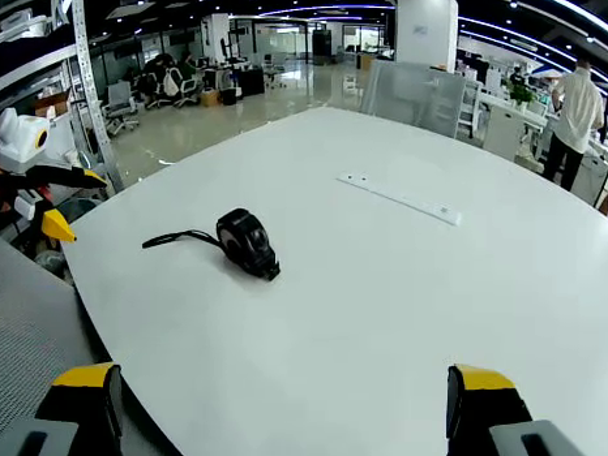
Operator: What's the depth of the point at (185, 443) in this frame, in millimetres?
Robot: 208
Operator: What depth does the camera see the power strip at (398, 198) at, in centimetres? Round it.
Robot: 58
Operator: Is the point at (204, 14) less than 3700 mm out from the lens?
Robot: No.
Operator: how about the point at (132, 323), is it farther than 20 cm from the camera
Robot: Yes.
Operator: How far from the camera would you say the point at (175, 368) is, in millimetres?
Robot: 280
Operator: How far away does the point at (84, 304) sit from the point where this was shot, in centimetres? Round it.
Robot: 34
